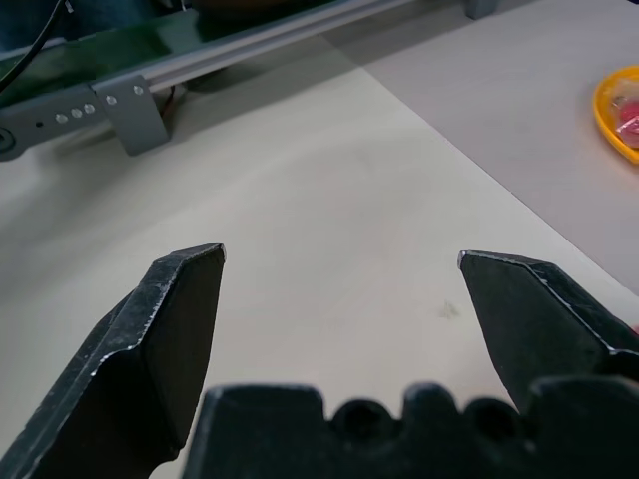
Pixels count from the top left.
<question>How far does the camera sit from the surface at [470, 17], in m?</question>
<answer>0.508m from the camera.</answer>
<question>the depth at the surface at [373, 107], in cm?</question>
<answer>It's about 39.8cm away.</answer>
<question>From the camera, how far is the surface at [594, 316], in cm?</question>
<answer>About 6.4cm from the camera.</answer>
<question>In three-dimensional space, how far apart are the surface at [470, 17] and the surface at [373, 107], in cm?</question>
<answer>It's about 23.8cm.</answer>
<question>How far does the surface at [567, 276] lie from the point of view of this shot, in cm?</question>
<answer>That's 7.3cm.</answer>
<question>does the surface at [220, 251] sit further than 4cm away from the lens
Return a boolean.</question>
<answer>true</answer>
